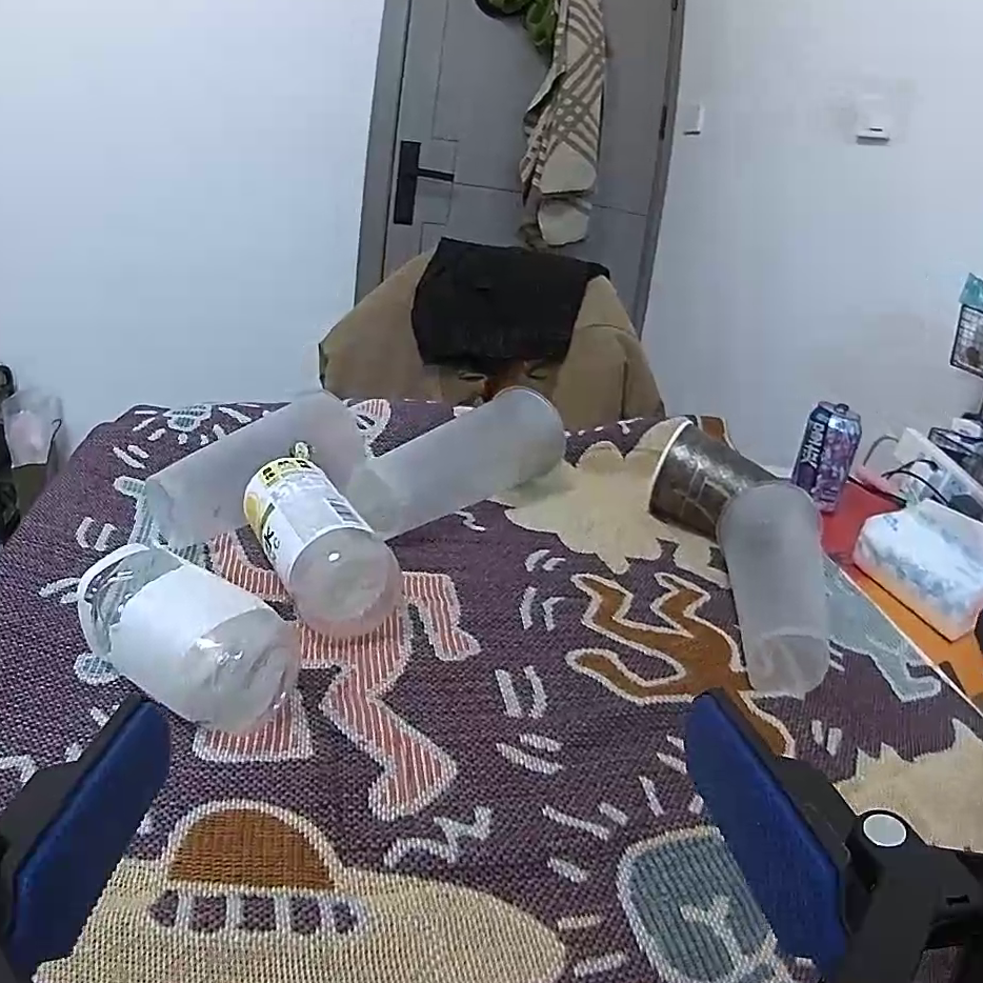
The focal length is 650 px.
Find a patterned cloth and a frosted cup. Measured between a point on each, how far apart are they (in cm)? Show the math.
Patterned cloth: pixel (403, 937), depth ≈ 21.2 cm
Frosted cup: pixel (503, 443), depth ≈ 53.6 cm
Offset in the image plane ≈ 23.6 cm
Depth offset = 53.6 - 21.2 = 32.4 cm
Straight-line distance = √(offset in the image plane² + depth offset²) = √(23.6² + 32.4²) = 40.1 cm
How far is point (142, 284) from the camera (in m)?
1.626
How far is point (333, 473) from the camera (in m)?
0.472
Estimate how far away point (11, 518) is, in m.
1.656
